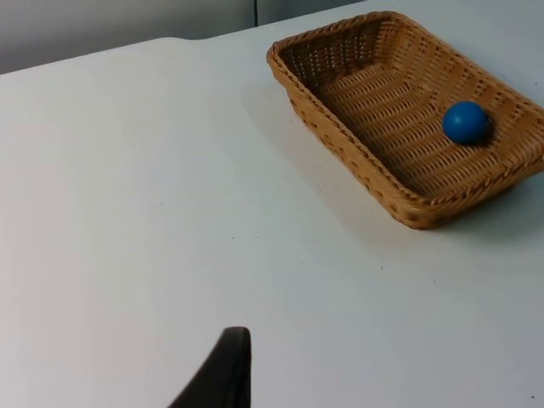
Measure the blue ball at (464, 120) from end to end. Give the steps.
Real span ≈ 4.4 cm
Endpoints: (464, 101), (464, 144)
Span in the image = 144 − 101 = 43 px
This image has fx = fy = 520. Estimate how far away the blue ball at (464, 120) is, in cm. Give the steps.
Depth = focal length × real span ÷ span in the image = 520 × 4.4 ÷ 43 = 53.2 cm
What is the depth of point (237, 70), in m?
0.68
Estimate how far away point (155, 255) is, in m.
0.47
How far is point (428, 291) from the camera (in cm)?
45.2
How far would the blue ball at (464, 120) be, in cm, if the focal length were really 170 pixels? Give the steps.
Depth = focal length × real span ÷ span in the image = 170 × 4.4 ÷ 43 = 17.4 cm
